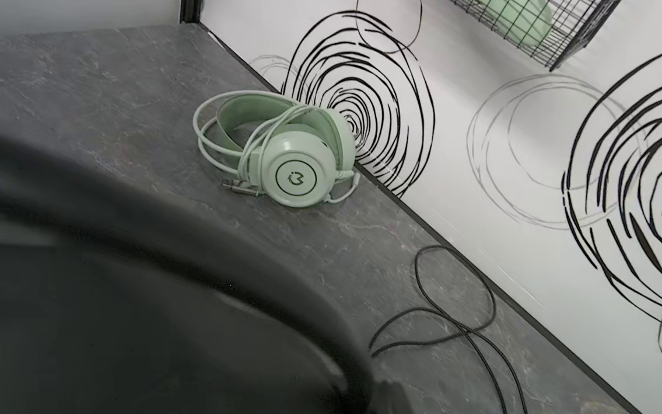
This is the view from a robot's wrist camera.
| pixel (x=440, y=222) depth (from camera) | 63.0 centimetres |
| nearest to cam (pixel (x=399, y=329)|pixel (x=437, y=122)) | Pixel (x=399, y=329) |
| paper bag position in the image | Not in the image |
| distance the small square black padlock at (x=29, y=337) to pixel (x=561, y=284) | No small square black padlock in this image |
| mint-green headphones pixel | (x=298, y=172) |
